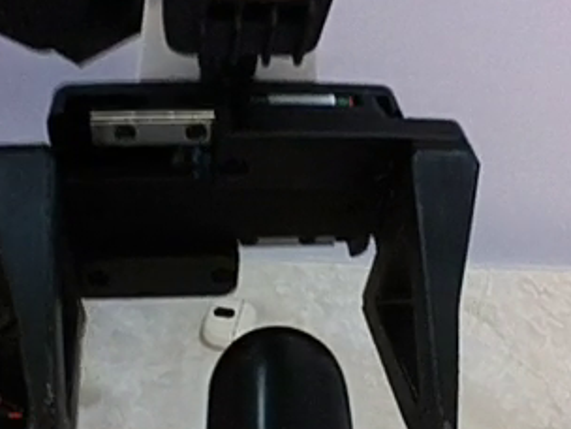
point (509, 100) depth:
0.634 meters
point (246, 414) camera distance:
0.094 meters
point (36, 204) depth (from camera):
0.147 meters
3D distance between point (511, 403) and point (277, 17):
0.502 meters
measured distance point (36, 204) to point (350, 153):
0.084 meters
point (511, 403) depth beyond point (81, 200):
0.358 meters
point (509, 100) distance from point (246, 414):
0.609 meters
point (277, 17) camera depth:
0.140 meters
